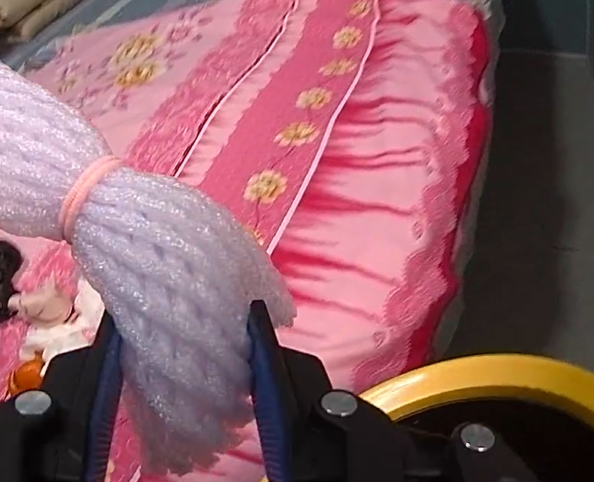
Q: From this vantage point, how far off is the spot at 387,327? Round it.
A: Roughly 39 centimeters from the viewpoint.
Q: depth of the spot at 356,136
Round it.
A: The camera is 54 centimeters from the spot at 356,136.
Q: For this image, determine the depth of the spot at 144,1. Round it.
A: Around 136 centimeters.
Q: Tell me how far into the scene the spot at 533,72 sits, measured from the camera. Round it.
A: The depth is 134 centimeters.
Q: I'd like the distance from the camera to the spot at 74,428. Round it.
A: About 7 centimeters from the camera.
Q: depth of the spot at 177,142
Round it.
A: The depth is 64 centimeters.
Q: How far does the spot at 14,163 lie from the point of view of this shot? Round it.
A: Around 10 centimeters.
